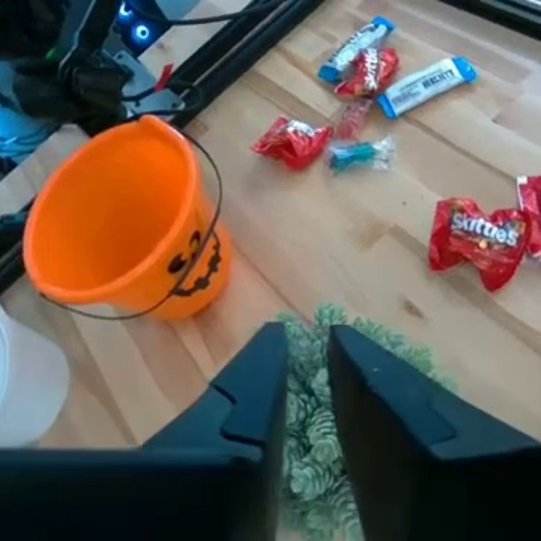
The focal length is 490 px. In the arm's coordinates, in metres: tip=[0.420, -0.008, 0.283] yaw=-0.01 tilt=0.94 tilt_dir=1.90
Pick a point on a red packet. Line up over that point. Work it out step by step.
Red packet: pixel (293, 143)
Spot straight below the gripper: (460, 480)
Offset right in the picture ≈ -0.102 m
Offset up in the picture ≈ 0.314 m
Picture right, in the arm's axes = (cos(yaw), sin(yaw)) = (cos(-0.01), sin(-0.01)) = (1.000, -0.010)
Picture up, in the arm's axes = (-sin(yaw), cos(yaw)) = (0.010, 1.000)
Move = offset right · picture right + offset up · picture up = -0.102 · (1.000, -0.010) + 0.314 · (0.010, 1.000) = (-0.099, 0.315) m
Target = tip + move = (0.420, -0.008) + (-0.099, 0.315) = (0.321, 0.307) m
Length of the move = √((-0.099)² + 0.315²) = 0.330 m
Already lined up (within 0.02 m)? 0.330 ≥ 0.02, so no
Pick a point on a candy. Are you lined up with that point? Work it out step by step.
Candy: pixel (477, 238)
Spot straight below the gripper: (460, 480)
Offset right in the picture ≈ 0.044 m
Offset up in the picture ≈ 0.168 m
Picture right, in the arm's axes = (cos(yaw), sin(yaw)) = (cos(-0.01), sin(-0.01)) = (1.000, -0.010)
Picture up, in the arm's axes = (-sin(yaw), cos(yaw)) = (0.010, 1.000)
Move = offset right · picture right + offset up · picture up = 0.044 · (1.000, -0.010) + 0.168 · (0.010, 1.000) = (0.046, 0.168) m
Target = tip + move = (0.420, -0.008) + (0.046, 0.168) = (0.466, 0.160) m
Length of the move = √(0.046² + 0.168²) = 0.174 m
Lined up (within 0.02 m)? 0.174 ≥ 0.02, so no
